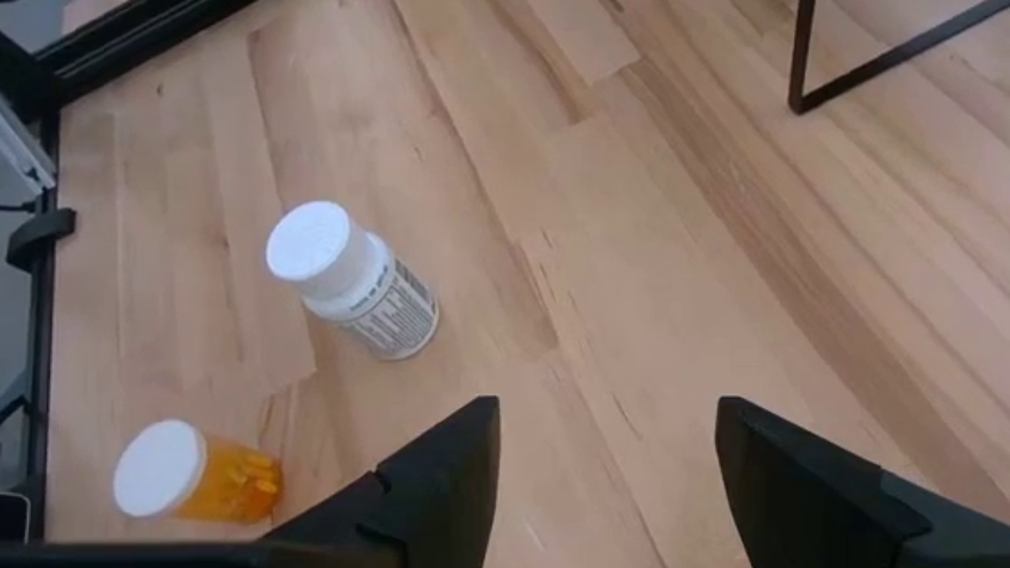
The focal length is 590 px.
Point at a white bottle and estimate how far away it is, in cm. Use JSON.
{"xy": [358, 288], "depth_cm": 28.1}
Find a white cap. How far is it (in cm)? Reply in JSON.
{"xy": [159, 473], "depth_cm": 27.0}
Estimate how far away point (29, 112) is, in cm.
54.2
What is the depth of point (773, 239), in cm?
31.5
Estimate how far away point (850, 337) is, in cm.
28.4
